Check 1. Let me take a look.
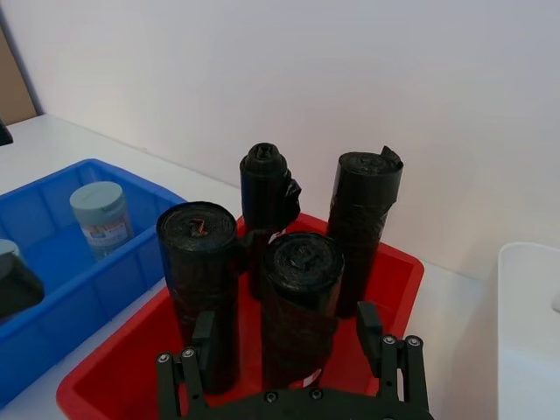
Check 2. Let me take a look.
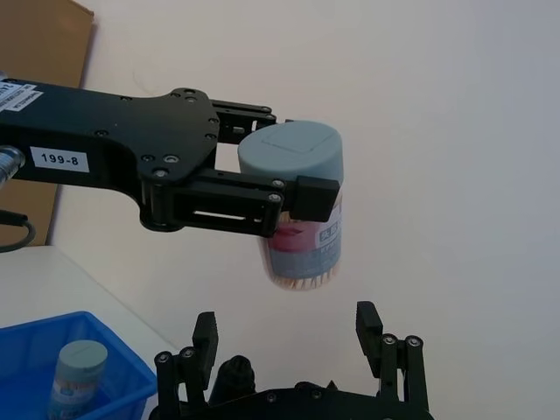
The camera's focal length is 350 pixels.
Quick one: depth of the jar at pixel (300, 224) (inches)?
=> 6.3
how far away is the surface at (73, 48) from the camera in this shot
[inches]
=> 24.4
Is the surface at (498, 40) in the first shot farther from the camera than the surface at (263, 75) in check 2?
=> No
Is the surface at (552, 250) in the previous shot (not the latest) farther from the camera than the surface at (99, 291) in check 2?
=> No
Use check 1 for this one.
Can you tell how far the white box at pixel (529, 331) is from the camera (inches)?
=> 11.8
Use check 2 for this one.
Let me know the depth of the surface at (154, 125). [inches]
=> 5.9
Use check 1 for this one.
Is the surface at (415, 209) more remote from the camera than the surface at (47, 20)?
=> No
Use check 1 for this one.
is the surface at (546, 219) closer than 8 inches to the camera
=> No
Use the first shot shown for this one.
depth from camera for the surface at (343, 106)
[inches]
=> 14.2
